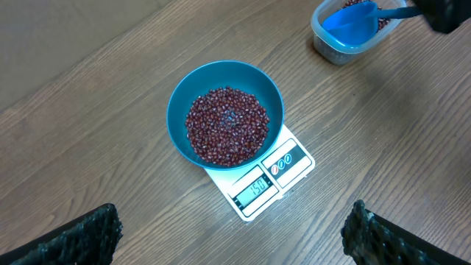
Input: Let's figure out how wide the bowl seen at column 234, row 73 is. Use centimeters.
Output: 16.8 centimeters
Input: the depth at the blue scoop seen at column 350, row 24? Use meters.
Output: 0.409 meters
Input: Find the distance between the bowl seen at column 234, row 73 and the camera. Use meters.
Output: 0.386 meters
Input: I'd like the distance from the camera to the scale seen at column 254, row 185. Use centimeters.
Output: 38.8 centimeters
